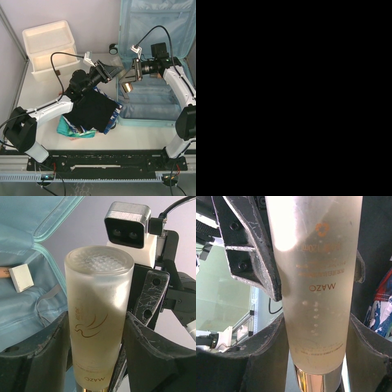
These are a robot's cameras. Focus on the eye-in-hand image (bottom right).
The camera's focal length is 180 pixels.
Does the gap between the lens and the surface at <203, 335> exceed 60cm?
Yes
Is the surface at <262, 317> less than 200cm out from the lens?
Yes
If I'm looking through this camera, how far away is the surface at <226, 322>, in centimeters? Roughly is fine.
202
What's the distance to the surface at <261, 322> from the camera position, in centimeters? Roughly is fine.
90
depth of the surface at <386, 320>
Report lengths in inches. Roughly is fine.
9
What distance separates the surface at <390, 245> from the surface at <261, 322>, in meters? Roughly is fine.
0.75
